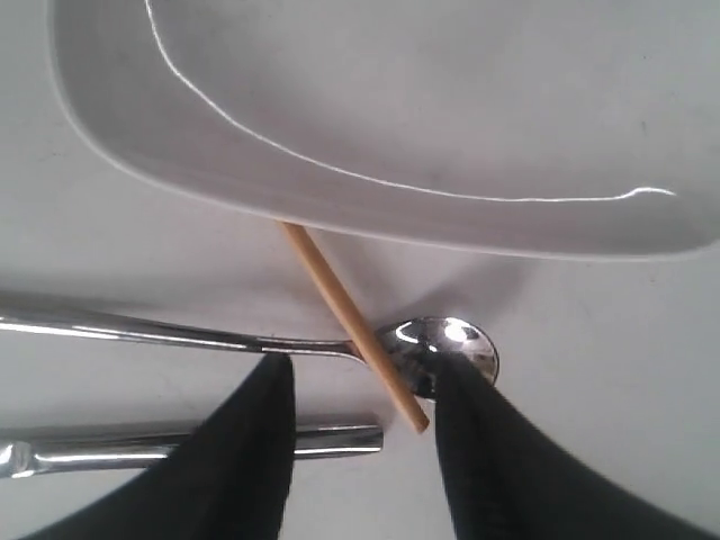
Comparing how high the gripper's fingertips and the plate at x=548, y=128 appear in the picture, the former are lower.
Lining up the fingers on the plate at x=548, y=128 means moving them 6.7 cm to the right and 4.1 cm up.
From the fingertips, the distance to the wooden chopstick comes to 6.6 cm.
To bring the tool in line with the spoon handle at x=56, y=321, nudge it left.
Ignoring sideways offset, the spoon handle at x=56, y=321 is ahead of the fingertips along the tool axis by 4.9 cm.
